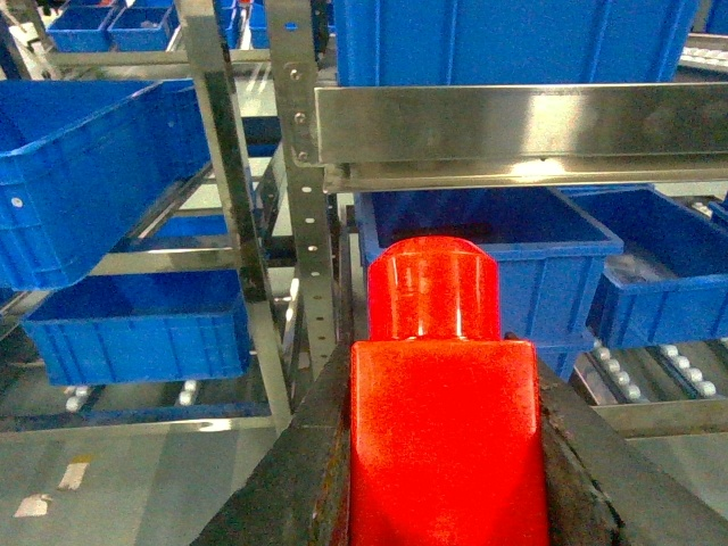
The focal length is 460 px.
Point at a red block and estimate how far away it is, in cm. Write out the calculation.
Position in the image: (443, 398)
Edges: (350, 390), (538, 390)
Size in the image = 538 - 350 = 188 px
Actual size ≈ 3.1 cm
Distance = focal length * actual size / size in the image = 460 * 3.1 / 188 = 7.6 cm
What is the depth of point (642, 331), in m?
0.939
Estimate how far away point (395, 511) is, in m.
0.072
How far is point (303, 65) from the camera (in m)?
0.525
